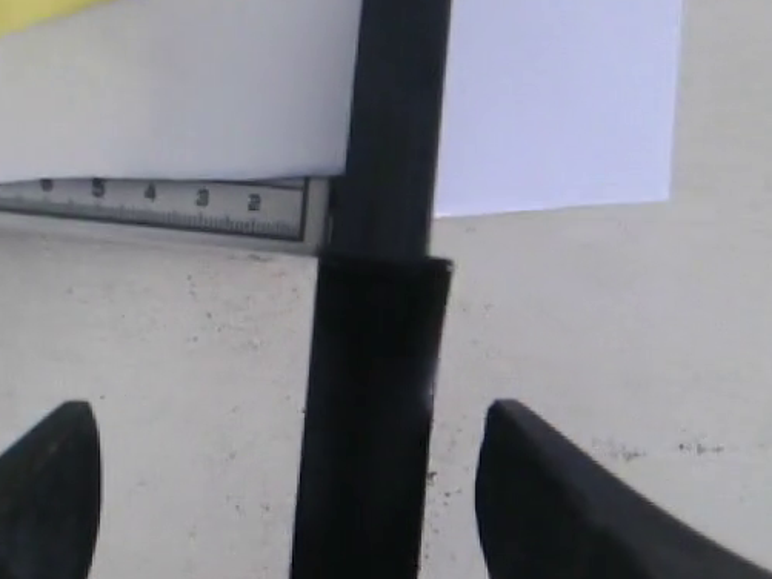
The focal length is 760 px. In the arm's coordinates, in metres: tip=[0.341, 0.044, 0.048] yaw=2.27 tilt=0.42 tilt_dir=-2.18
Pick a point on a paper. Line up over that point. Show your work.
Paper: at (537, 134)
Where the gripper would land: (291, 453)
Gap right in the image: about 0.050 m
Gap up in the image: about 0.063 m
Image right, in the arm's axes = (cos(yaw), sin(yaw)) = (cos(2.27), sin(2.27)) = (-0.644, 0.765)
Image up, in the arm's axes = (-sin(yaw), cos(yaw)) = (-0.765, -0.644)
Move = gap right * image right + gap up * image up = 0.050 * (-0.644, 0.765) + 0.063 * (-0.765, -0.644) = (-0.080, -0.002) m
Goal = tip + move = (0.341, 0.044) + (-0.080, -0.002) = (0.261, 0.042) m
Distance to move = sqrt((-0.080)^2 + (-0.002)^2) = 0.080 m
Lined up already (within 0.02 m)? 0.080 >= 0.02, so no
